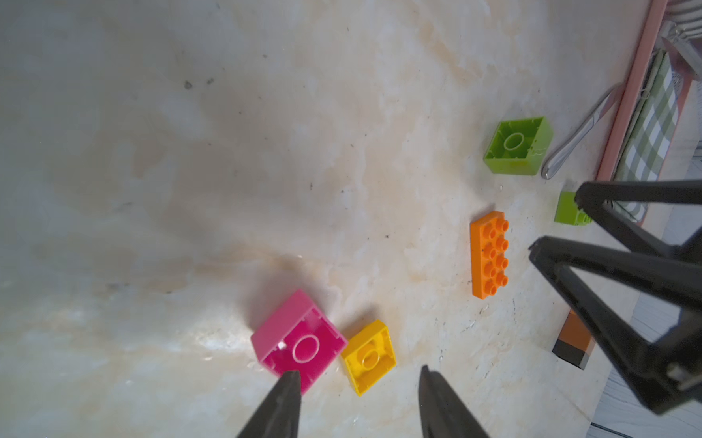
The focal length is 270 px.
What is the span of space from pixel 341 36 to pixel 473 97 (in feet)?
0.341

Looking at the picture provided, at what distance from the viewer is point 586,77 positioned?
0.258m

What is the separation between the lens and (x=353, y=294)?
157 mm

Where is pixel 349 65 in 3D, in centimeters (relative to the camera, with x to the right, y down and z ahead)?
(0.0, -6.9, 13.1)

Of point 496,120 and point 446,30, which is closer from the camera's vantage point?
point 446,30

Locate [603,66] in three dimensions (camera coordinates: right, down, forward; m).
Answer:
(0.257, -0.146, 0.273)

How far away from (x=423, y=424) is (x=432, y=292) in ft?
0.386

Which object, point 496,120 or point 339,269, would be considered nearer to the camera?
point 339,269

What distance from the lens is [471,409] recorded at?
0.857 feet

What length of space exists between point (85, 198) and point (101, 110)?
2.7cm

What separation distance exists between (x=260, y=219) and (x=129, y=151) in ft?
0.164

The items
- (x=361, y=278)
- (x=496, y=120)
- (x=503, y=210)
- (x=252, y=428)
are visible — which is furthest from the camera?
(x=503, y=210)

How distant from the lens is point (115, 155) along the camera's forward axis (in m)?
0.092

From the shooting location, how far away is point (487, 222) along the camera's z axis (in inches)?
7.99

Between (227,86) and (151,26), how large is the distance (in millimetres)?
26

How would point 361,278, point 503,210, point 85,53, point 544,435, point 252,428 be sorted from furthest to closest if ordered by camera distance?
point 544,435 → point 503,210 → point 361,278 → point 85,53 → point 252,428

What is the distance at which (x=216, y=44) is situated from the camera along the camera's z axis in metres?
0.101

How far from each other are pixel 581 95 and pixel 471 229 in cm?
18.7

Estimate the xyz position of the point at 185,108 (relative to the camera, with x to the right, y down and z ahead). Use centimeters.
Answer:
(-6.1, -3.8, 10.0)

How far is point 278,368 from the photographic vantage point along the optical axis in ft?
0.382

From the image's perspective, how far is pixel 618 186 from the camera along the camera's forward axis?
149 mm

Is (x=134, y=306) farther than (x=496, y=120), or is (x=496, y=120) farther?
(x=496, y=120)

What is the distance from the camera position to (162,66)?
0.310ft
